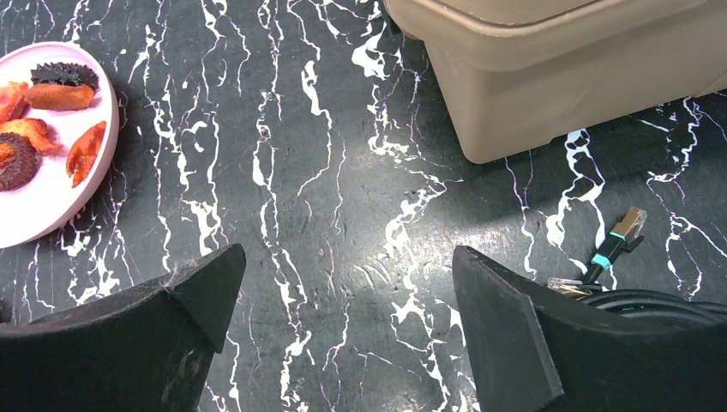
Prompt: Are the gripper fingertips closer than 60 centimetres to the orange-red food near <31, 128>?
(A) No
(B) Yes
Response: (B)

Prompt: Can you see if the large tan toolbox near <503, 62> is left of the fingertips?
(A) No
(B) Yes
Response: (A)

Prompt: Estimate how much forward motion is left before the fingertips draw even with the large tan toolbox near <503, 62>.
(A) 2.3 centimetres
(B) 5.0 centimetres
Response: (A)

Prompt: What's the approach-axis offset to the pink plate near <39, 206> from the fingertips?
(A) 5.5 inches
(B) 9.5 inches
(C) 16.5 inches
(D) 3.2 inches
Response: (A)

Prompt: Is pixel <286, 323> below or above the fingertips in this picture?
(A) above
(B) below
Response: (B)

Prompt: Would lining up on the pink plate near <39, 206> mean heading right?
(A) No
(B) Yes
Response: (A)

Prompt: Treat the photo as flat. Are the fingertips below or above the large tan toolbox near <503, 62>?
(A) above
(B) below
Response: (B)

